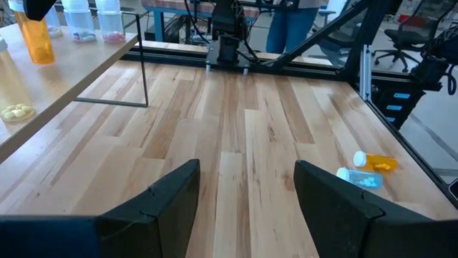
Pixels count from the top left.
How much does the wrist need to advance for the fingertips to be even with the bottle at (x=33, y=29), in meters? 0.164 meters
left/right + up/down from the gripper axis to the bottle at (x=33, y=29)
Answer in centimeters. Left by 21.6 centimeters, then up by 7.4 centimeters
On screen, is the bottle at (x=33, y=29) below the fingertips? No
